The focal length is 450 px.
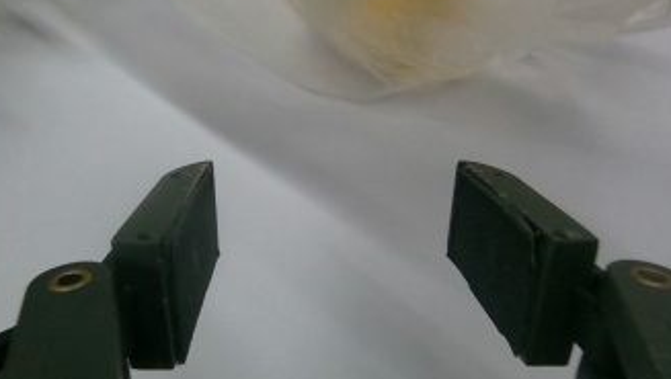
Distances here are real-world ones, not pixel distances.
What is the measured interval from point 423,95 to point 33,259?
0.607 ft

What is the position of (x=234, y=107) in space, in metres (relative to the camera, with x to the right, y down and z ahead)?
(-0.049, -0.040, 0.213)

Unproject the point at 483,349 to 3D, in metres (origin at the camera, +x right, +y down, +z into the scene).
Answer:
(0.046, 0.050, 0.144)

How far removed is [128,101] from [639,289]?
22.9cm

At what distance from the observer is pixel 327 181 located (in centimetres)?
18.4

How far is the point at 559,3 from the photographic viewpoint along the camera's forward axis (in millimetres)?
206

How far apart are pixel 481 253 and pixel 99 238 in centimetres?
16.0

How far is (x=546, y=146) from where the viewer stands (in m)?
0.180

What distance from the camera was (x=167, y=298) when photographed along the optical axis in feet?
0.231

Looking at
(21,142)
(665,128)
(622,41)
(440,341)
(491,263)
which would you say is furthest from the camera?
(21,142)

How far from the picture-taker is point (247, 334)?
0.156m

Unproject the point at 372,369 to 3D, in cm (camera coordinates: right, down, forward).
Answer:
(1.2, 5.8, 14.5)

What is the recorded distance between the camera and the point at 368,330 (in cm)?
15.2

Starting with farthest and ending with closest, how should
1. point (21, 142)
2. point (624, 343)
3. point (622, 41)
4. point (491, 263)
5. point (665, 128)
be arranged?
point (21, 142)
point (622, 41)
point (665, 128)
point (491, 263)
point (624, 343)

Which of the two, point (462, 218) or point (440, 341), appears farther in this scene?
point (440, 341)

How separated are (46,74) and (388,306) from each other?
23.5cm

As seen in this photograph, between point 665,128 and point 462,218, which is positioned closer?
point 462,218

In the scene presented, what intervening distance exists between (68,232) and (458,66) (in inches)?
7.46

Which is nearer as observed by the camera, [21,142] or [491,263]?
[491,263]

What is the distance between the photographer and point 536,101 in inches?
7.48

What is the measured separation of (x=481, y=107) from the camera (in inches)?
7.61

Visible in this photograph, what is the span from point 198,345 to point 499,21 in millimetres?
193

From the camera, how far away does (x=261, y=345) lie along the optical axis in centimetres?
15.4
